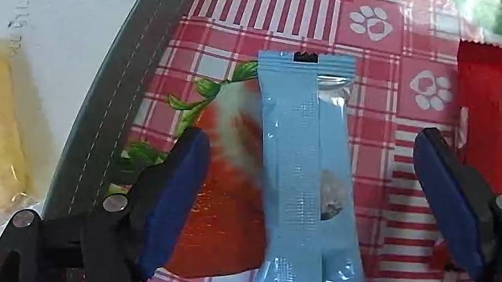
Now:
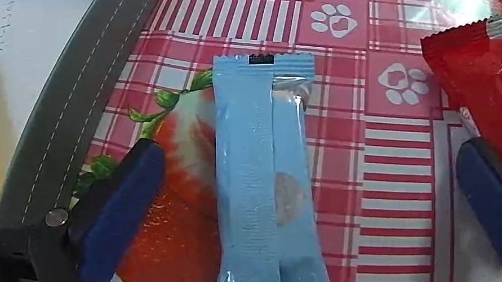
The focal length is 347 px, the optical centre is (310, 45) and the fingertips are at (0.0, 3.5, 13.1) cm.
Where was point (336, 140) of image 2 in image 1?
[370, 139]
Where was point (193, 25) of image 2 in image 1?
[234, 14]
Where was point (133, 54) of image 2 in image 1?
[173, 39]
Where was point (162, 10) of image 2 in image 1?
out of view
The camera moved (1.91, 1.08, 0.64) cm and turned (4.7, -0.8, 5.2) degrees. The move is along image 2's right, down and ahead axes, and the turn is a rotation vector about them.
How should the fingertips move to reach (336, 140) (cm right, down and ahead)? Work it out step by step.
In image 1: (370, 139)
Lens distortion: small
With the camera's turn undone = (370, 139) rotated by (-4.7, 0.8, -5.2) degrees = (386, 164)
Disparity in x = 386 - 336 = 50 px
Pixels from centre = 386 - 310 = 76 px
Depth = (focal length · move right - pixels from centre · move ahead) / disparity = (347 · 1.91 - 76 · 0.64) / 50 = (662.77 - 48.64) / 50 = 614.13 / 50 = 12.3 cm
Right of the camera = (x - centre x) · depth / focal length = (336 - 310) · 12.3 / 347 = 0.9 cm
Down from the camera = (y - centre y) · depth / focal length = (140 - 45) · 12.3 / 347 = 3.4 cm
From the fingertips = (right, down, depth) - fingertips = (0.9, 3.4, 12.3) - (0.0, 3.5, 13.1) = (0.9, -0.1, -0.8) cm
Between the fingers? yes
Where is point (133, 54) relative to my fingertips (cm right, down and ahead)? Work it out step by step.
In image 1: (173, 39)
Lens distortion: too large to triangulate
Depth by eye ≈ 13.7 cm
Right of the camera ≈ -7.7 cm
Down from the camera ≈ 0.4 cm
From the fingertips = (right, down, depth) - fingertips = (-7.7, 0.4, 13.7) - (0.0, 3.5, 13.1) = (-7.7, -3.1, 0.6) cm
Between the fingers? no
